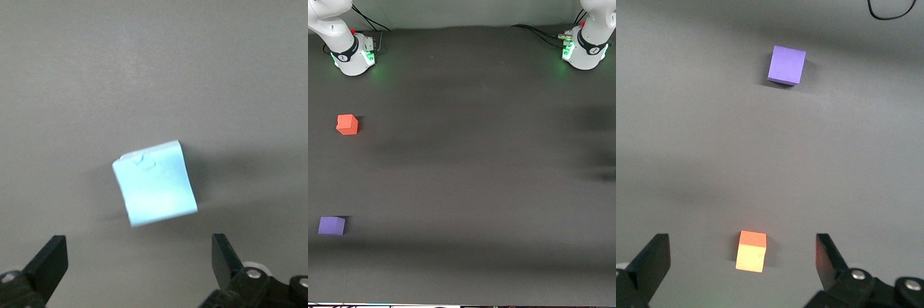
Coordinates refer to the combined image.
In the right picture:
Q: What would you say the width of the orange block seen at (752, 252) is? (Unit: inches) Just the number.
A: 2.4
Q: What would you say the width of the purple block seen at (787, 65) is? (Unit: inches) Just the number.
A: 2.5
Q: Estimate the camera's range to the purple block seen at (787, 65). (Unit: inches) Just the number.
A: 19.0
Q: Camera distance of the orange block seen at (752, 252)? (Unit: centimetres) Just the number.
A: 55.2
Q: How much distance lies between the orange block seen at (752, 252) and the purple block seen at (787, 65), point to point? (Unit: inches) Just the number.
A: 15.8
